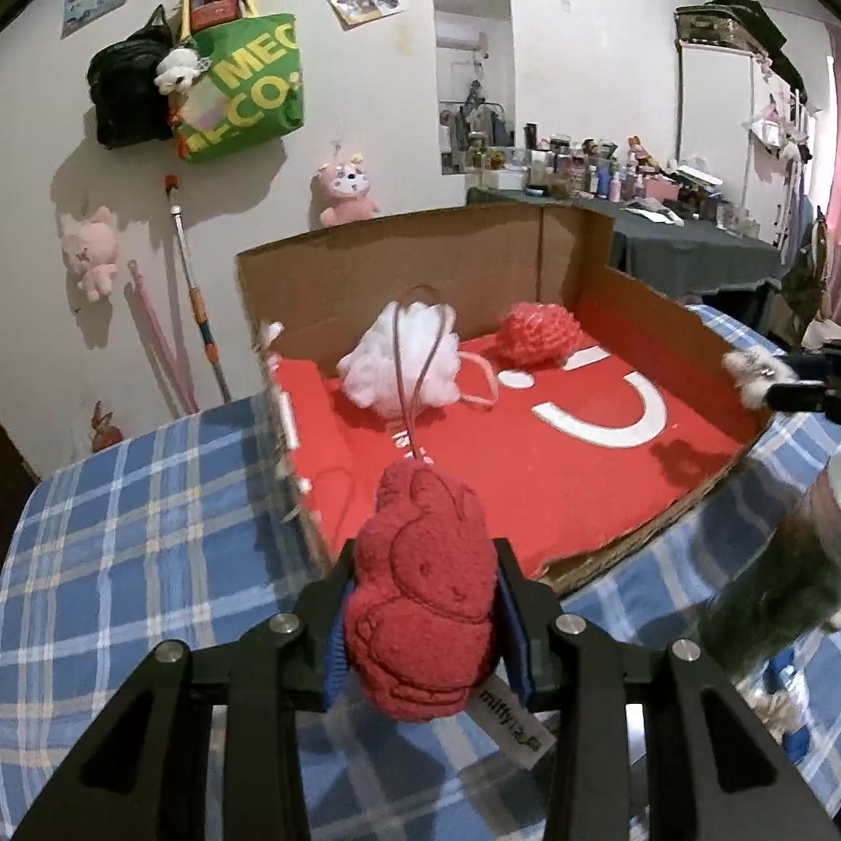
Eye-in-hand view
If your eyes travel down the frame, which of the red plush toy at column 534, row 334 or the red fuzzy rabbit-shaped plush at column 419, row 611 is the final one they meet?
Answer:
the red fuzzy rabbit-shaped plush
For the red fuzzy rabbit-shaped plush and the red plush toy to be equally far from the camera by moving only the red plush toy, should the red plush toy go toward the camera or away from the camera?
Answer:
toward the camera
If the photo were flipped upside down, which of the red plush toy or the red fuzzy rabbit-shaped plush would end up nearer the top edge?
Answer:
the red fuzzy rabbit-shaped plush
